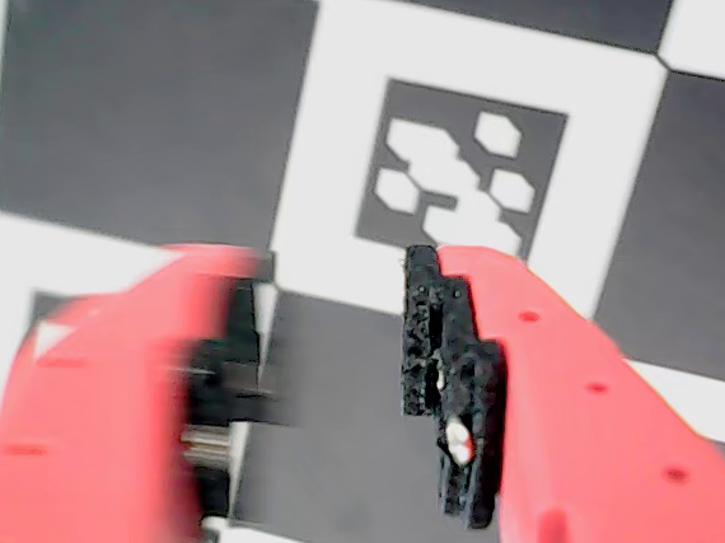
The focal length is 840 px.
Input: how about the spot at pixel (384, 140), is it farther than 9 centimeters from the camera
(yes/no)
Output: yes
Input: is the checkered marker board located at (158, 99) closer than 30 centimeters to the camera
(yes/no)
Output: yes
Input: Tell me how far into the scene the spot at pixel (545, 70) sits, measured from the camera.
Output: ~18.8 centimeters
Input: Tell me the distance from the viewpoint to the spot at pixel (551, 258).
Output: ~20.2 centimeters
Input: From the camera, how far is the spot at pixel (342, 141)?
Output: ~20.2 centimeters
